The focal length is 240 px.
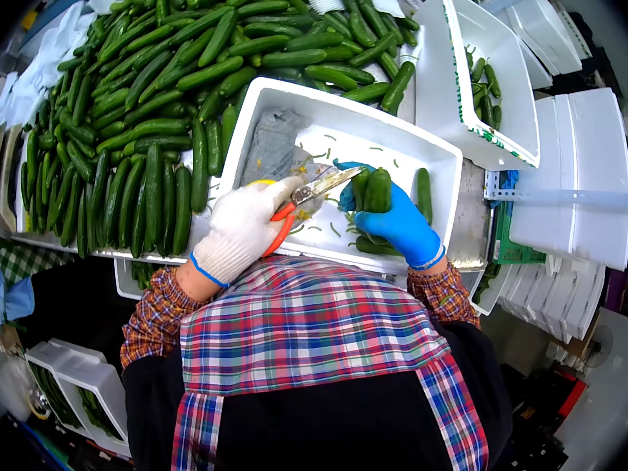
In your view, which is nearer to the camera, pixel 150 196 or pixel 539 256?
pixel 150 196

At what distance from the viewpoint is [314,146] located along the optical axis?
1.489 ft

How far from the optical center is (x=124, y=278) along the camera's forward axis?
81.3 centimetres

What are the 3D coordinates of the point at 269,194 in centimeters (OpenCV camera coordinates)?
(-5.1, -4.7, 27.0)

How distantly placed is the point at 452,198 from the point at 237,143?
40.0cm

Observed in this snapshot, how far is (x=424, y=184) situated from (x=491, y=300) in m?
1.14

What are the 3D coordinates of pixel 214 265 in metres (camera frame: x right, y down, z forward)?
(-0.113, 0.034, 0.257)

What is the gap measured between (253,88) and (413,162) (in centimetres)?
36.4

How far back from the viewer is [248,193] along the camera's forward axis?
0.867 feet

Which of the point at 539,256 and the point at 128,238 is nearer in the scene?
the point at 128,238

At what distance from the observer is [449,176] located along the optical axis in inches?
16.61

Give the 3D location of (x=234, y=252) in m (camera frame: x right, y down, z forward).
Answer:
(-0.089, 0.019, 0.258)

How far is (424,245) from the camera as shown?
29.0 cm

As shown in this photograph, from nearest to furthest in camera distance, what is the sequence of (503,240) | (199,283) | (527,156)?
1. (199,283)
2. (527,156)
3. (503,240)

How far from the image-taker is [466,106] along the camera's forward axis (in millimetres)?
328

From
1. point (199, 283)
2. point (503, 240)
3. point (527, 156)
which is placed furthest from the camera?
point (503, 240)

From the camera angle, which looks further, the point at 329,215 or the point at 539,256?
the point at 539,256

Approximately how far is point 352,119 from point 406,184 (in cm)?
20.0

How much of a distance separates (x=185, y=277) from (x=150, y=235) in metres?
0.20

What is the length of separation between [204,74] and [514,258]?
95.5 centimetres

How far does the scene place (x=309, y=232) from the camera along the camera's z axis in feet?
1.53

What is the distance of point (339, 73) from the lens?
418mm

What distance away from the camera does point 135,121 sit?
1.124 feet
